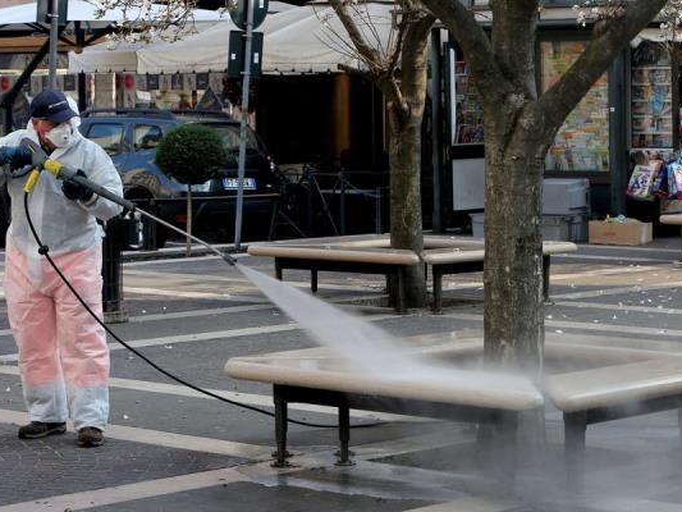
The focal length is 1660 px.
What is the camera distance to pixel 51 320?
8349 millimetres

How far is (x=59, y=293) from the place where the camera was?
8.26 meters

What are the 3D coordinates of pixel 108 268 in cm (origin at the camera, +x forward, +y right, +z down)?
(1296, -182, 9)

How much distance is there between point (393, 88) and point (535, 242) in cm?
587

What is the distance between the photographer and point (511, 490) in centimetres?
713

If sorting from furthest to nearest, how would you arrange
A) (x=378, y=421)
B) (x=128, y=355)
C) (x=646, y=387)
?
(x=128, y=355) > (x=378, y=421) > (x=646, y=387)

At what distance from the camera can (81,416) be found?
8176mm

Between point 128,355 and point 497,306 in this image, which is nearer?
point 497,306

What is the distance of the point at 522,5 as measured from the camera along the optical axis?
307 inches

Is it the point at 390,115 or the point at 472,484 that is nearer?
the point at 472,484

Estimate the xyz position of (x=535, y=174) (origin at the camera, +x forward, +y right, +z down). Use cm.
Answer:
(780, 91, -38)

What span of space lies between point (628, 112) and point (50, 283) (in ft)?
44.3

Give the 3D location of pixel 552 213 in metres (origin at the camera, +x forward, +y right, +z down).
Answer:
(20.38, 2.60, -0.53)

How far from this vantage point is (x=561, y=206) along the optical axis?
2031 cm

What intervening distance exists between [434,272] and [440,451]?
5.45m

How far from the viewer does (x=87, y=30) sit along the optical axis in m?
26.4

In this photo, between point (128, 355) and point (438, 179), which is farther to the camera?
point (438, 179)

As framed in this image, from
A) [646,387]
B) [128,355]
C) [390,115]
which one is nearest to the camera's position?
[646,387]

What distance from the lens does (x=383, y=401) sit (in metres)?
7.29

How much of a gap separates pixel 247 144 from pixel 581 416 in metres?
14.3

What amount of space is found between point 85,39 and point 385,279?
42.2 feet

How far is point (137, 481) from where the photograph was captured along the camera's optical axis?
293 inches

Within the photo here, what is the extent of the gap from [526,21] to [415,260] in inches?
217
